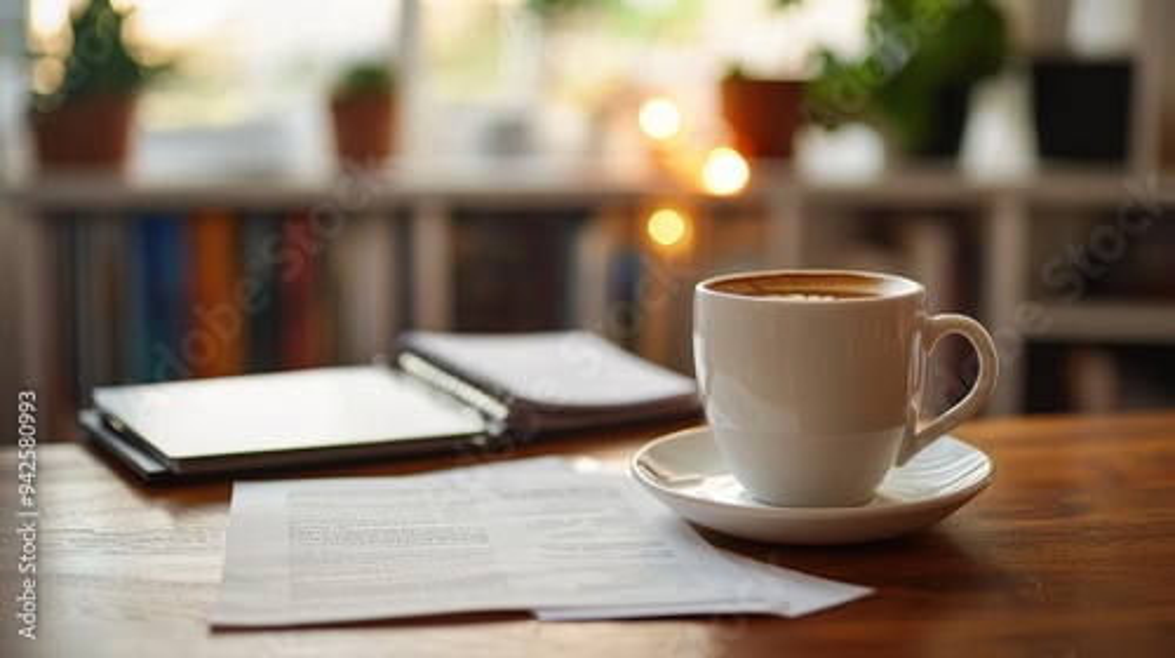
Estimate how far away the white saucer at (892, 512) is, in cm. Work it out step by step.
Edge pixels: (631, 471), (991, 482)
Real span ≈ 19.8 cm
Span in the image = √((991 - 631)² + (482 - 471)²) = 360 px
Focal length ≈ 1680 px
Distance = focal length · real span / span in the image = 1680 · 19.8 / 360 = 92.4 cm
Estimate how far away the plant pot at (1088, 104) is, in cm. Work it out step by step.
Edge pixels: (1082, 61), (1082, 161)
Real span ≈ 14.5 cm
Span in the image = 161 - 61 = 100 px
Distance = focal length · real span / span in the image = 1680 · 14.5 / 100 = 243.6 cm
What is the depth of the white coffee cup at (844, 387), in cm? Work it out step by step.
Edge pixels: (694, 375), (998, 375)
Real span ≈ 16.1 cm
Span in the image = 998 - 694 = 304 px
Distance = focal length · real span / span in the image = 1680 · 16.1 / 304 = 89.0 cm
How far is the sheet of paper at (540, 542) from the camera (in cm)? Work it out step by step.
Edge pixels: (214, 604), (869, 591)
Real span ≈ 34.1 cm
Span in the image = √((869 - 214)² + (604 - 591)²) = 655 px
Distance = focal length · real span / span in the image = 1680 · 34.1 / 655 = 87.5 cm
